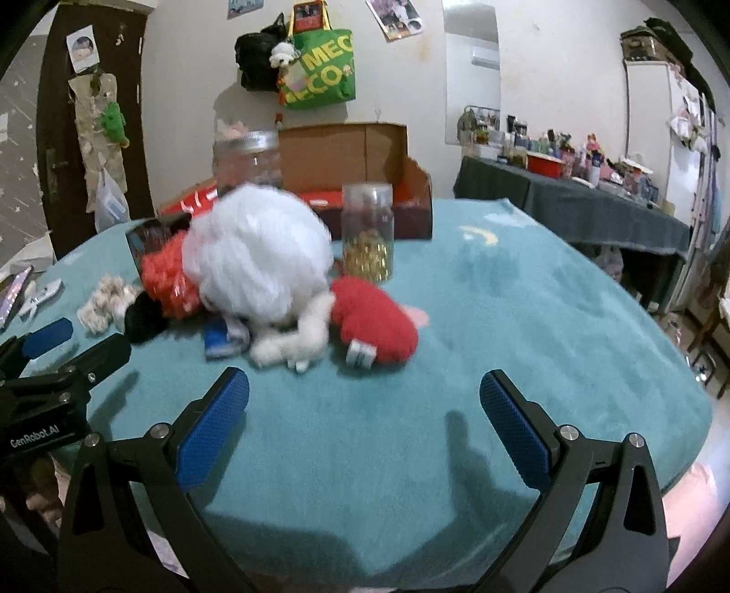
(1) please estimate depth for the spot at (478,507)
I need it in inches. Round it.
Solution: The depth is 3 inches.
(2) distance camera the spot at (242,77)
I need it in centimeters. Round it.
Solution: 93 centimeters or so.
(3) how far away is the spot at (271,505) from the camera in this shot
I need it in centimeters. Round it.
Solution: I'd say 8 centimeters.
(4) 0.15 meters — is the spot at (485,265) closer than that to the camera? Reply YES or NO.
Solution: NO
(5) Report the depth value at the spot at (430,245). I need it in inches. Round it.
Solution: 12 inches, roughly.
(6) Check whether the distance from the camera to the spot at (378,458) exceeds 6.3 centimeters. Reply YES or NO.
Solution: YES
